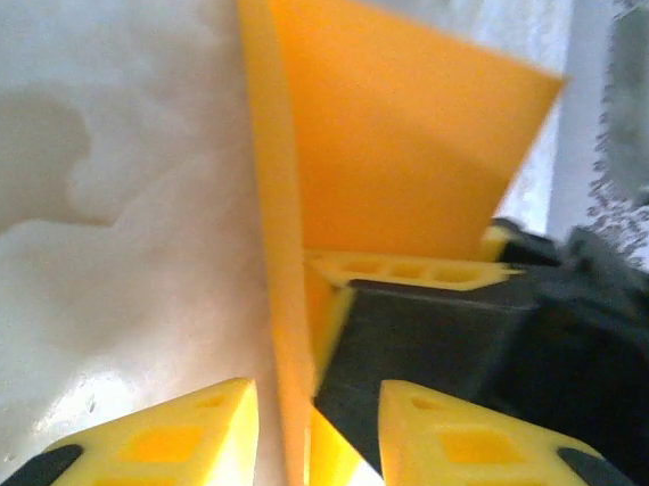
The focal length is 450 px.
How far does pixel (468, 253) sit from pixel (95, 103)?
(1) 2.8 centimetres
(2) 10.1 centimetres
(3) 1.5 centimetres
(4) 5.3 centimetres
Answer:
(2) 10.1 centimetres
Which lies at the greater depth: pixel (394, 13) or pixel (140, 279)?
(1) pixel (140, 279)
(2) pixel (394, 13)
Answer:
(2) pixel (394, 13)
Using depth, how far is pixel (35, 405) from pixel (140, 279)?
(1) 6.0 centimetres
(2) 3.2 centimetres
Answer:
(2) 3.2 centimetres
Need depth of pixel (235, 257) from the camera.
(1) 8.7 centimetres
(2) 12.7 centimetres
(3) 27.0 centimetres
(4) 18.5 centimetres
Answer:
(2) 12.7 centimetres
